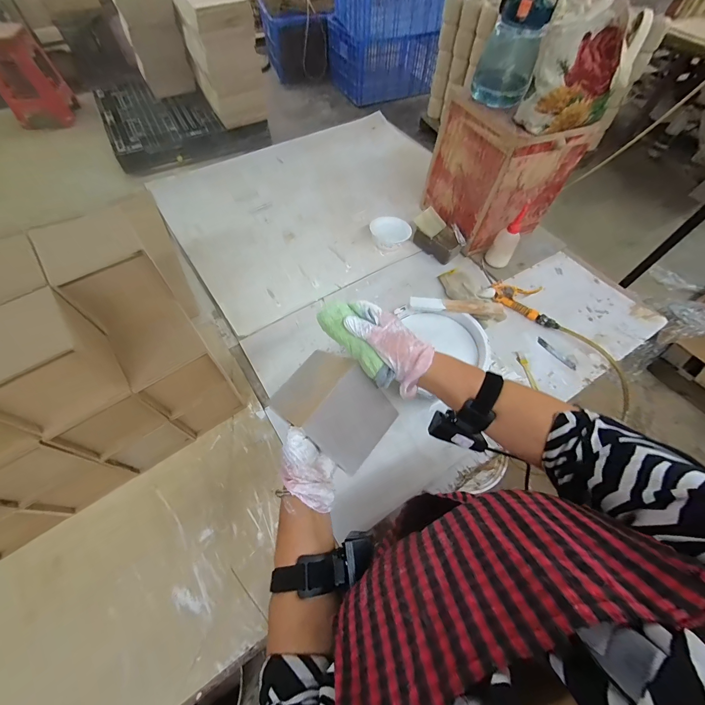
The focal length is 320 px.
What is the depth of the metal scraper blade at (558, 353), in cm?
75.9
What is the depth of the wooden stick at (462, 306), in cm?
69.8
